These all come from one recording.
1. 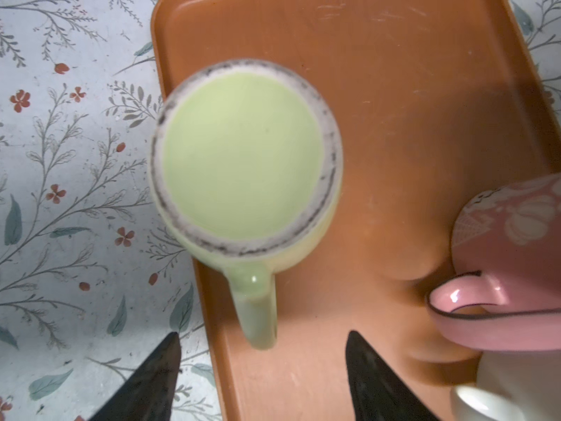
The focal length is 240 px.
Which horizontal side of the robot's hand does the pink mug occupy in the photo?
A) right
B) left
A) right

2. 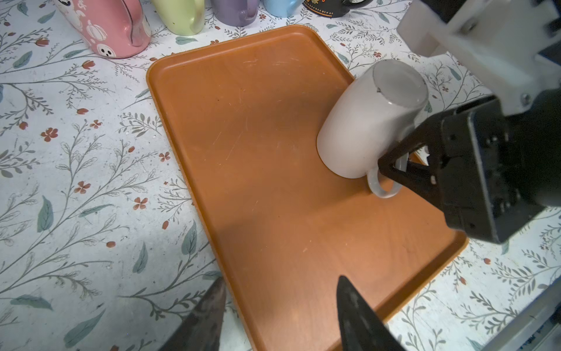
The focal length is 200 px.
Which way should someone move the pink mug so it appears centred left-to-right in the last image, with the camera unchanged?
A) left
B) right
B) right

